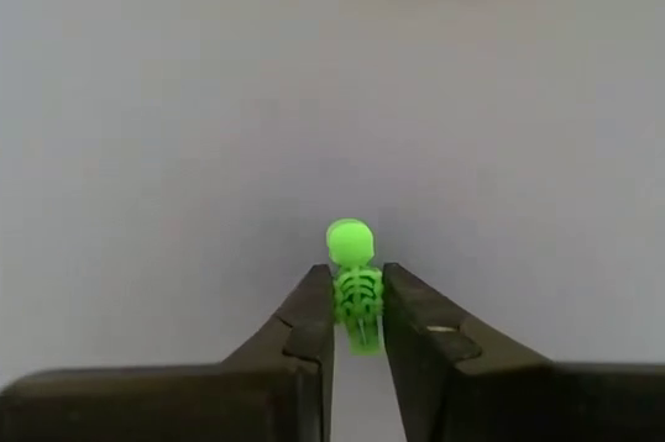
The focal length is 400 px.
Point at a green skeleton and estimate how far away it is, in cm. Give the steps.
Position in the image: (350, 236)
Edges: (350, 219), (364, 353)
Size in the image = sqrt((364 - 350)^2 + (353 - 219)^2) = 135 px
Real size: about 3.4 cm
Distance from the camera = focal length * real size / size in the image = 400 * 3.4 / 135 = 10.1 cm
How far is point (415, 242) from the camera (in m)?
0.118
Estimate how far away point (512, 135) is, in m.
0.116
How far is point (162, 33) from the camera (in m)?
0.114
